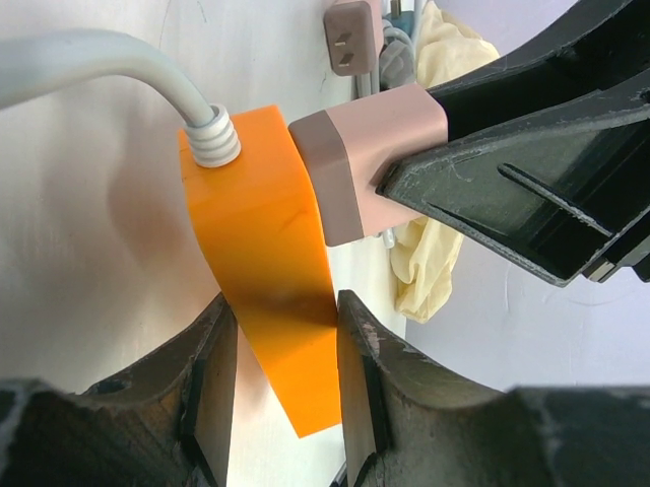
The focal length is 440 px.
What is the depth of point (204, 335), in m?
0.101
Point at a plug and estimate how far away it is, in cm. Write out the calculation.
Pixel: (353, 51)
Endpoints: (326, 39), (381, 35)
Size in pixels = sqrt((381 - 326)^2 + (39 - 35)^2) = 55 px
True size ≈ 3.6 cm
Distance = focal length * true size / size in pixels = 440 * 3.6 / 55 = 28.8 cm
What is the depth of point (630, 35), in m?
0.154
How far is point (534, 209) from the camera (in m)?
0.146
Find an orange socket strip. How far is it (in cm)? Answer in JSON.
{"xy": [252, 200], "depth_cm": 10.2}
